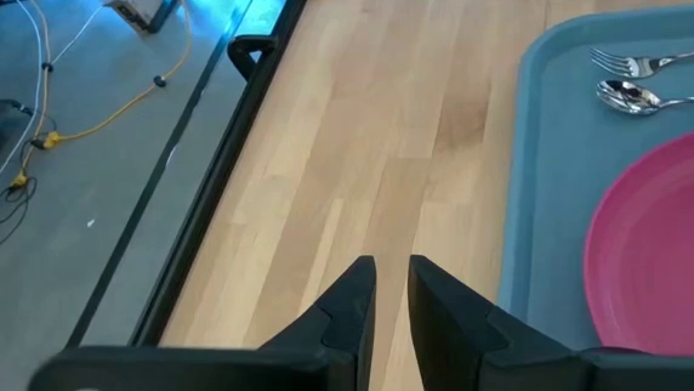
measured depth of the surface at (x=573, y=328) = 29 cm.
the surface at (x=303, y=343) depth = 6 cm.
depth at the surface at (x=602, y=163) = 34 cm.
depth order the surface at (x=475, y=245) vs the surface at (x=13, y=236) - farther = The surface at (x=13, y=236).
